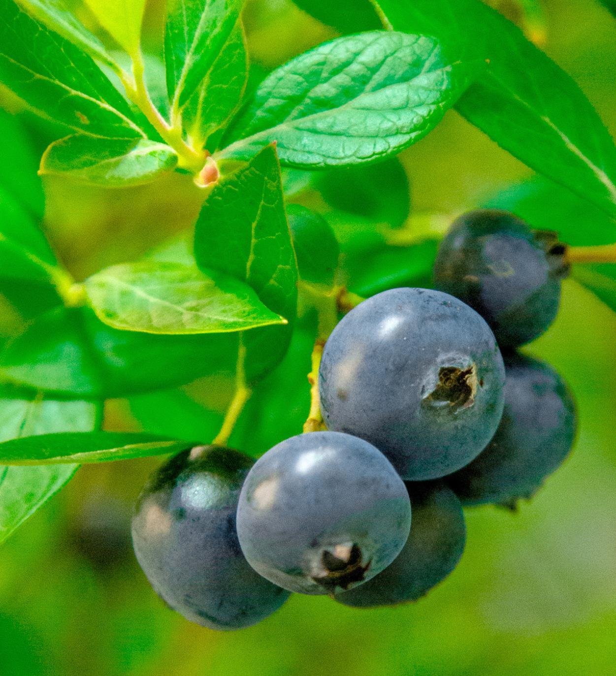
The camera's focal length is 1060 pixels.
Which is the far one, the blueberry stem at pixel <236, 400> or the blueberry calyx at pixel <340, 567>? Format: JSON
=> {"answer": "blueberry stem"}
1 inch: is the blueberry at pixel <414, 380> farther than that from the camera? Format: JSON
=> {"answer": true}
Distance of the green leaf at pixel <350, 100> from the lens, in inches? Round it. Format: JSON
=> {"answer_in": 4}
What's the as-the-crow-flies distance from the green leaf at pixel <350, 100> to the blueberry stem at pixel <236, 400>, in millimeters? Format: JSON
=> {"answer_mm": 29}
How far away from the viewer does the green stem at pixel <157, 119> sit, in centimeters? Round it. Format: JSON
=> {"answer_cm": 9}
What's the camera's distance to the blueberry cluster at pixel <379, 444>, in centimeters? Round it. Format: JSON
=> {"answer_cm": 8}
